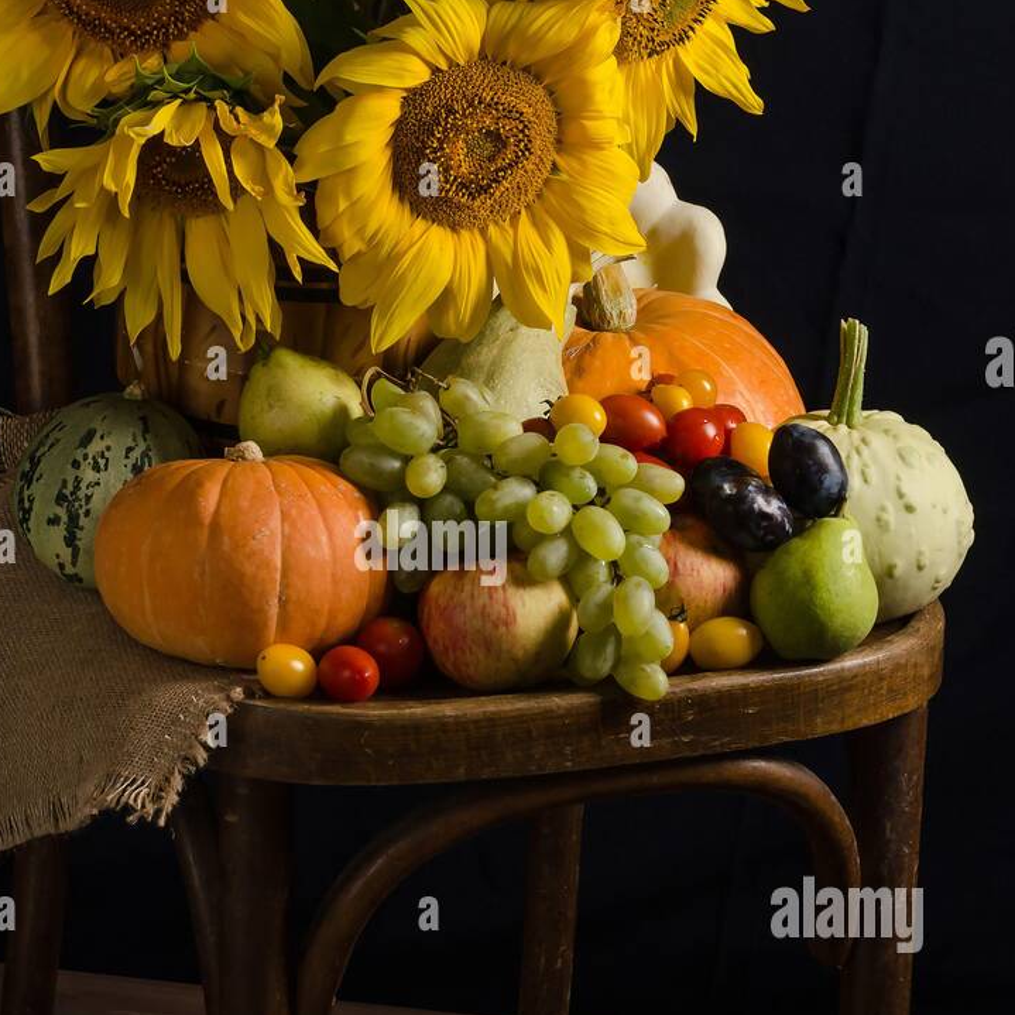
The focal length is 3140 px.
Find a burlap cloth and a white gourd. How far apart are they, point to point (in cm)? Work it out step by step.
Burlap cloth: at (50, 698), depth: about 177.0 cm
White gourd: at (895, 487), depth: about 174.9 cm
Difference in the image plane: about 48.7 cm
Depth difference = 177.0 - 174.9 = 2.1 cm
Distance = sqrt(difference in the image plane^2 + depth difference^2) = sqrt(48.7^2 + 2.1^2) = 48.7 cm
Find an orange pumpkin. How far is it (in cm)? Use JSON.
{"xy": [236, 558], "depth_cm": 165.2}
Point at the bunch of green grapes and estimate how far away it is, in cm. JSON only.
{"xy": [539, 511], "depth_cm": 166.2}
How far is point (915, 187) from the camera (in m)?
2.410
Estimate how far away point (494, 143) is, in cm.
173.9
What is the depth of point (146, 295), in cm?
177.4
